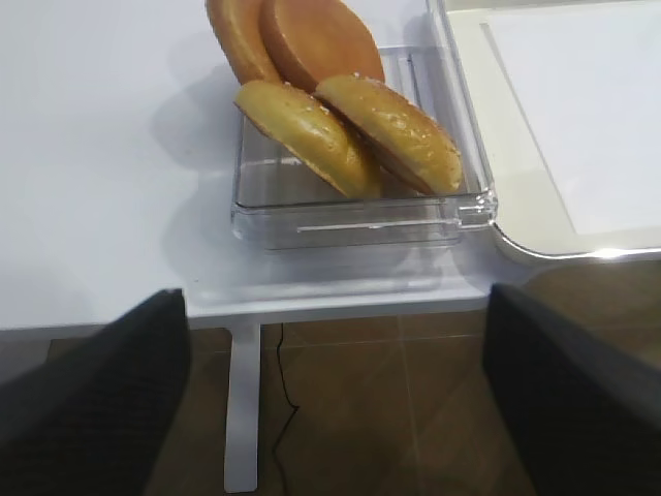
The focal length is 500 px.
Tell which is farther away: the spot at pixel (533, 20) or the spot at pixel (500, 471).

the spot at pixel (500, 471)

Find the distance between the spot at pixel (124, 128) and the camera. Measure in meters.

~0.356 metres

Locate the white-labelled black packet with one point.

No white-labelled black packet in view, so I can't say.

